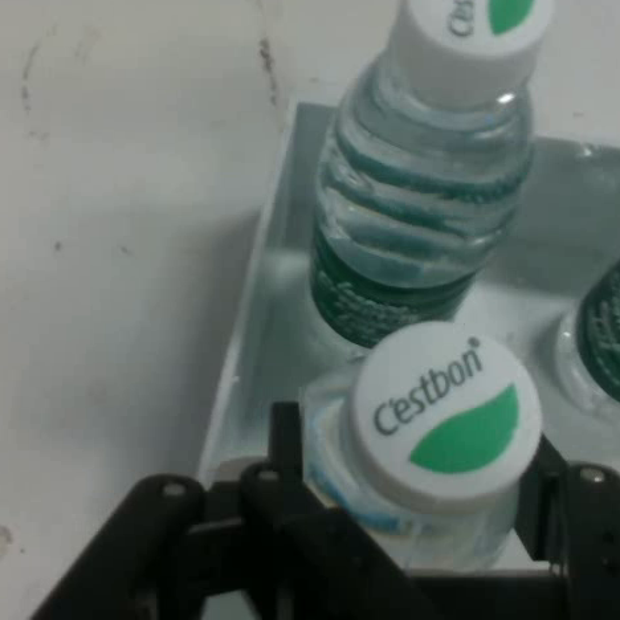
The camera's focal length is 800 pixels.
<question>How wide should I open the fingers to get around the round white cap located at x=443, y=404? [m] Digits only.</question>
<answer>0.033</answer>
